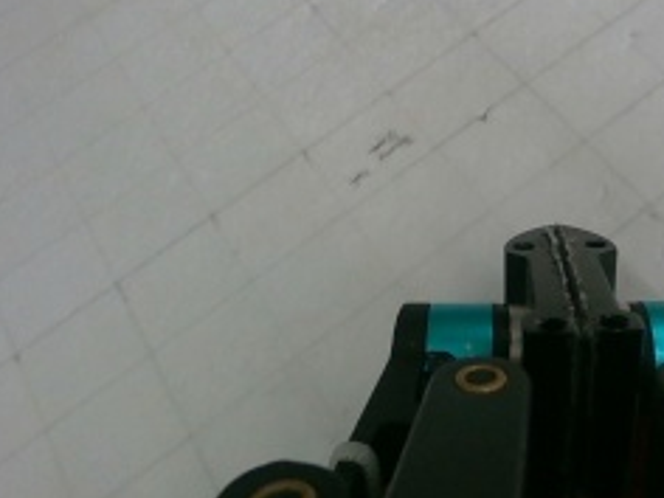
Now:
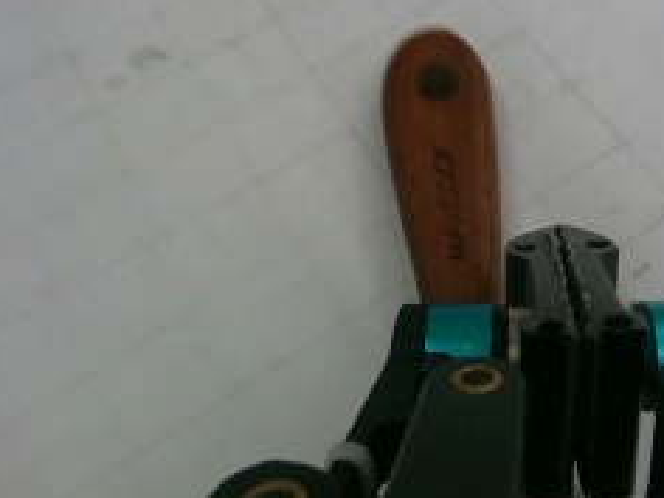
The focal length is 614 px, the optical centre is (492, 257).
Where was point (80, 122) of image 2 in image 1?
[329, 227]
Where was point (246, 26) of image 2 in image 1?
[493, 97]
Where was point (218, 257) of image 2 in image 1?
hidden
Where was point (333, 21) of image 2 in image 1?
[594, 80]
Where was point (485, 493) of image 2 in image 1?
on the gripper
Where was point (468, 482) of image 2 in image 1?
on the gripper
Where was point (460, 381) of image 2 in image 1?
on the gripper
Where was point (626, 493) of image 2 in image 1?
on the gripper
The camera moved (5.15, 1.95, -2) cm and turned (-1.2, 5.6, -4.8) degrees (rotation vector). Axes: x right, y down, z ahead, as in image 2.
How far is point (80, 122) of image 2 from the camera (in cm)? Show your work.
Same point in image 1: (329, 227)
Lens distortion: small
Corrected for the turn = (329, 227) rotated by (1.2, -5.6, 4.8) degrees = (266, 196)
Parallax in x = 266 - 80 = 186 px
Pixels from centre = 266 - 492 = -226 px
Depth = (focal length * move right - pixels from centre * move ahead) / parallax = (614 * 5.15 - (-226) * (-2)) / 186 = (3162.1 - 452) / 186 = 2710.1 / 186 = 14.6 cm
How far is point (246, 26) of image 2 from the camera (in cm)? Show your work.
Same point in image 1: (493, 97)
Lens distortion: small
Corrected for the turn = (493, 97) rotated by (1.2, -5.6, 4.8) degrees = (447, 81)
Parallax in x = 447 - 246 = 201 px
Pixels from centre = 447 - 492 = -45 px
Depth = (focal length * move right - pixels from centre * move ahead) / parallax = (614 * 5.15 - (-45) * (-2)) / 201 = (3162.1 - 90) / 201 = 3072.1 / 201 = 15.3 cm
